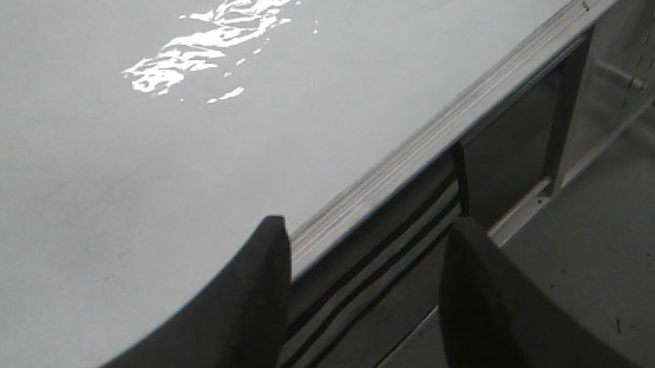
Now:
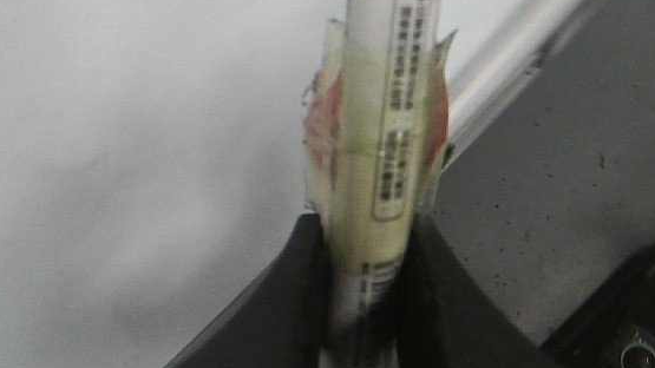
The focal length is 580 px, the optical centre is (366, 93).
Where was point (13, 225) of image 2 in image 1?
[189, 111]
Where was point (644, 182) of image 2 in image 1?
out of view
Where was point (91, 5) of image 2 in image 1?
out of view
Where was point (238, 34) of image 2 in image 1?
[341, 19]
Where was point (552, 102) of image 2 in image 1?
[567, 263]
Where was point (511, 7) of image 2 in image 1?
[515, 43]
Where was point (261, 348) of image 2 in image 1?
on the gripper
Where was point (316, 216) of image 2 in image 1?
on the gripper
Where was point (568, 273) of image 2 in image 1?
out of view
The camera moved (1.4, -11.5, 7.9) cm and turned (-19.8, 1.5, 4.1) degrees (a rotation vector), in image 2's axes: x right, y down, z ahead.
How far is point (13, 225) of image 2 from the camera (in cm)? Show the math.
Same point in image 1: (189, 111)
Lens distortion: small
Without the rotation = (189, 111) rotated by (19.8, -1.5, -4.1) degrees = (158, -82)
Shift in y = -82 - 225 = -307 px
Pixels from centre = -82 - 93 = -175 px
Depth = (focal length * move down - pixels from centre * move ahead) / shift = (580 * (-11.5) - (-175) * 7.9) / (-307) = (-6670 - (-1382.5)) / (-307) = -5287.5 / (-307) = 17.2 cm
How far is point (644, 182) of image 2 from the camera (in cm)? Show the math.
Same point in image 1: out of view, so can't triangulate
Depth: about 101.3 cm
